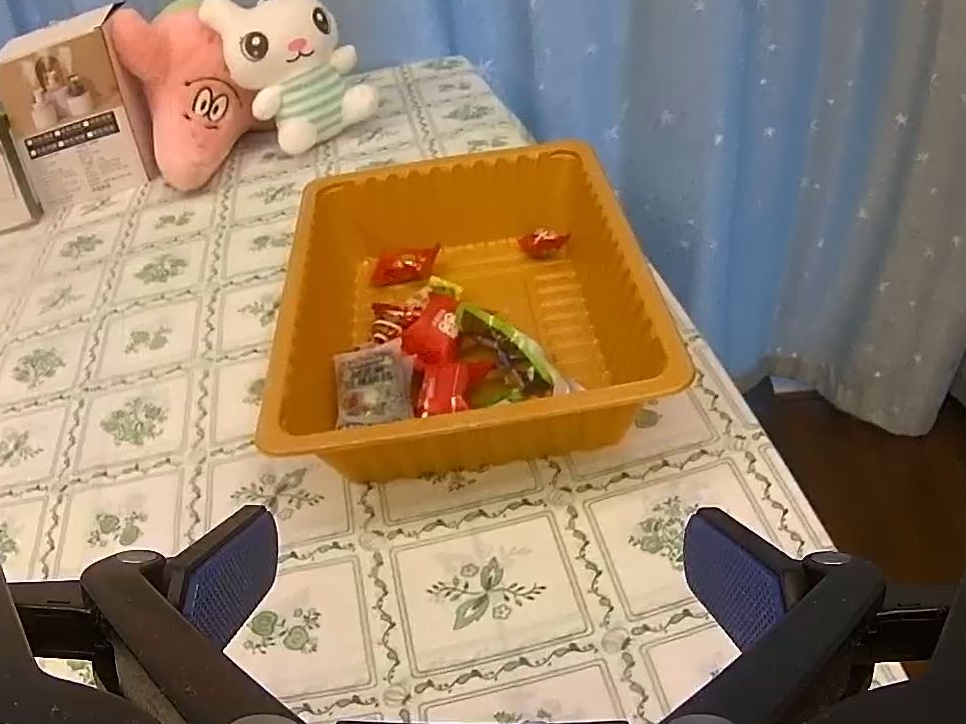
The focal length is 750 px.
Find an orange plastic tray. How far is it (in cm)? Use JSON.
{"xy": [591, 303], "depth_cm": 49.1}
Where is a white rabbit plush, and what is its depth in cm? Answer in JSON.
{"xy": [280, 46], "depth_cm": 66.2}
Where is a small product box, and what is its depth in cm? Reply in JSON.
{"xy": [80, 118], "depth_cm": 66.9}
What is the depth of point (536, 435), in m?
0.379
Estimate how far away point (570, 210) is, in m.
0.543
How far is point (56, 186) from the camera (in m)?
0.703
